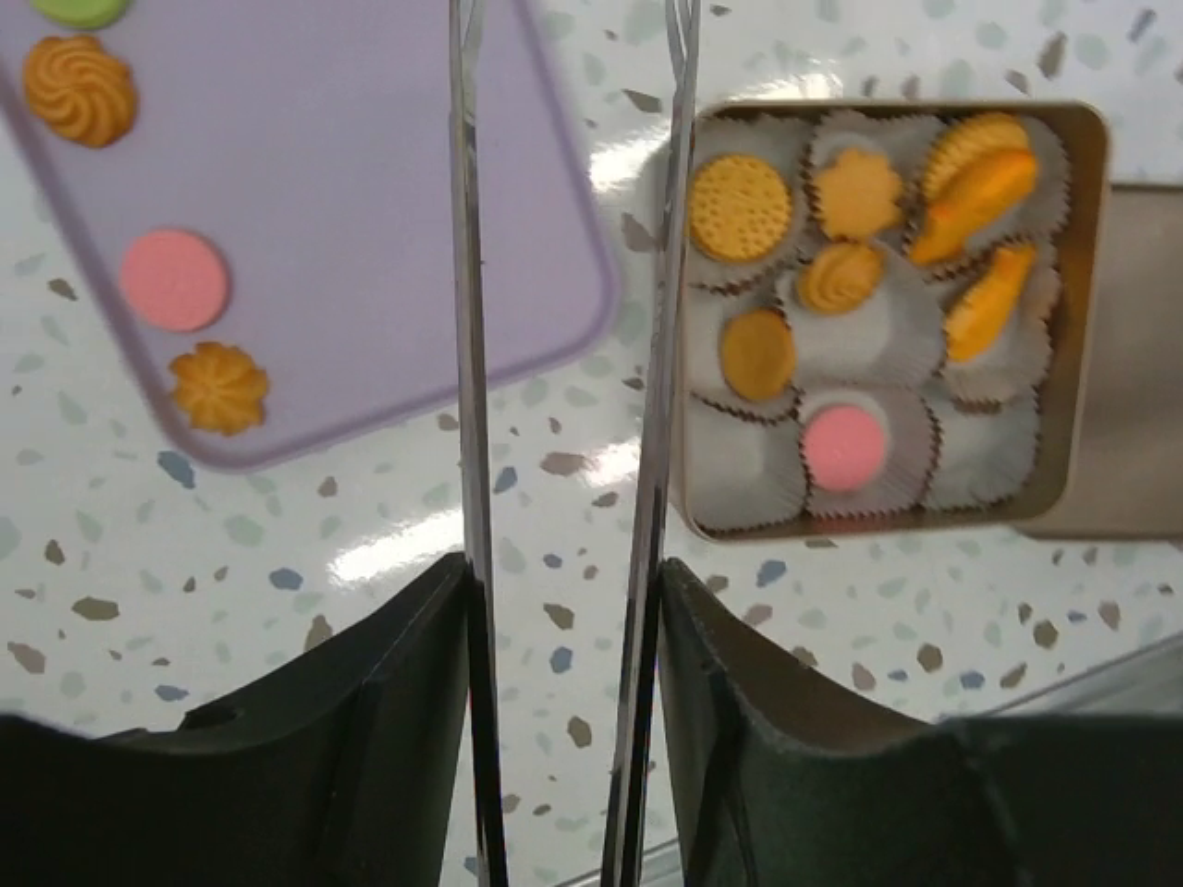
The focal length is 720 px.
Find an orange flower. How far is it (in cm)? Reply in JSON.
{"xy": [219, 387], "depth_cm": 32.0}
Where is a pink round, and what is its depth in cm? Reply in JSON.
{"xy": [176, 279], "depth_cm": 31.3}
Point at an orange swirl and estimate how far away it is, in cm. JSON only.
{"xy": [80, 91], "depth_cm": 28.7}
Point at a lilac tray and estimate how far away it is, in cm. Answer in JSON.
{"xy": [372, 165], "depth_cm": 31.7}
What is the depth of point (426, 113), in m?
0.31
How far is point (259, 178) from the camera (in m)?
0.31
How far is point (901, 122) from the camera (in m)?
0.32
